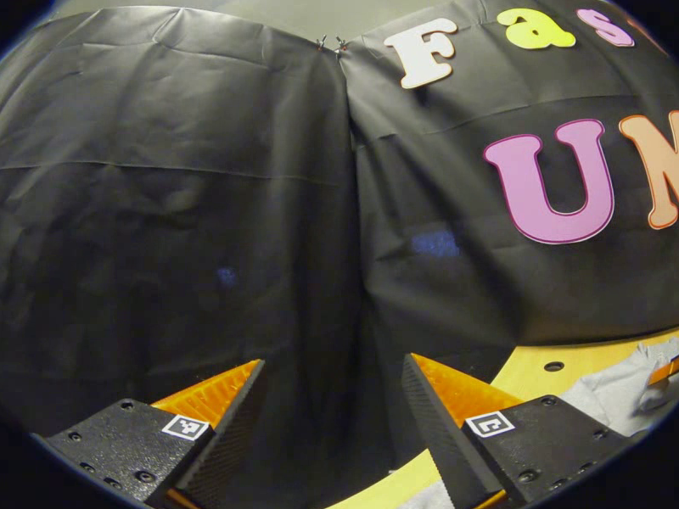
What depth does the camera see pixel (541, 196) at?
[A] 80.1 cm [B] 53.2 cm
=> B
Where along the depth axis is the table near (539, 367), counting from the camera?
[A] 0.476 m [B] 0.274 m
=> A
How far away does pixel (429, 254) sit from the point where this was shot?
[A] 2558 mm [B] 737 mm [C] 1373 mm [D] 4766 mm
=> B
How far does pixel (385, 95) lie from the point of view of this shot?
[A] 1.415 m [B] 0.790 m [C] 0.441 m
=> B
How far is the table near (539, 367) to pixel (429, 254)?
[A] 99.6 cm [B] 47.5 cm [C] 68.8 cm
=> B
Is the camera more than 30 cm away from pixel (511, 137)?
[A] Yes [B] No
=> A
